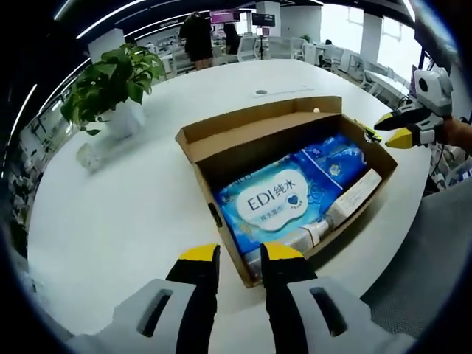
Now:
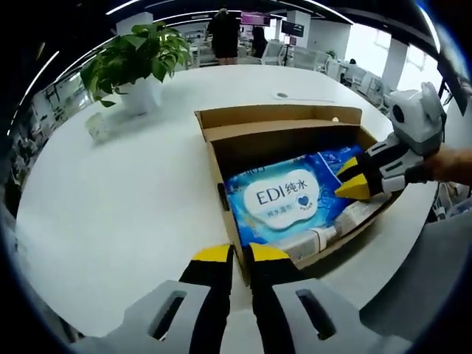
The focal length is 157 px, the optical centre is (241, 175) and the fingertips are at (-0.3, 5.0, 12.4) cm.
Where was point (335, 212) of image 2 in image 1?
[325, 206]
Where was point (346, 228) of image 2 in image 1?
[337, 221]
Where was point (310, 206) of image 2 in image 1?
[300, 204]
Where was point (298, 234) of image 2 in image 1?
[291, 232]
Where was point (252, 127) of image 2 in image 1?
[235, 134]
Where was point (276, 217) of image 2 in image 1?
[269, 220]
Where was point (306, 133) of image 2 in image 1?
[288, 133]
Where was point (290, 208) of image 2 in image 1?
[281, 209]
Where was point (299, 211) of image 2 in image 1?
[290, 210]
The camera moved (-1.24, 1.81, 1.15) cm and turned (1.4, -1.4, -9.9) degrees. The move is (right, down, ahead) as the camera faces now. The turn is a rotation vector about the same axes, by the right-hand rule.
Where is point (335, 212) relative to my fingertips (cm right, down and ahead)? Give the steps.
In image 1: (325, 206)
Lens distortion: large, but it mostly cancels out here
Without the rotation = (325, 206) rotated by (-1.4, 1.4, 9.9) degrees = (323, 225)
Shift in y = 225 − 212 = 13 px
Pixels from centre = 225 − 175 = 50 px
Depth = (focal length × move down − pixels from centre × move ahead) / shift = (157 × 1.81 − 50 × 1.15) / 13 = (284.17 − 57.5) / 13 = 226.67 / 13 = 17.4 cm
Right of the camera ≈ 12.3 cm
Down from the camera ≈ 4.9 cm
From the fingertips = (right, down, depth) − fingertips = (12.3, 4.9, 17.4) − (-0.3, 5.0, 12.4) = (12.6, -0.1, 5.0) cm
Between the fingers? no
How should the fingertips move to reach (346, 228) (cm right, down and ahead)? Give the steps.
In image 1: (337, 221)
Lens distortion: large, but it mostly cancels out here
Without the rotation = (337, 221) rotated by (-1.4, 1.4, 9.9) degrees = (333, 242)
Shift in y = 242 − 228 = 14 px
Pixels from centre = 242 − 175 = 67 px
Depth = (focal length × move down − pixels from centre × move ahead) / shift = (157 × 1.81 − 67 × 1.15) / 14 = (284.17 − 77.05) / 14 = 207.12 / 14 = 14.8 cm
Right of the camera ≈ 12.5 cm
Down from the camera ≈ 6.4 cm
From the fingertips = (right, down, depth) − fingertips = (12.5, 6.4, 14.8) − (-0.3, 5.0, 12.4) = (12.8, 1.4, 2.4) cm
Between the fingers? no
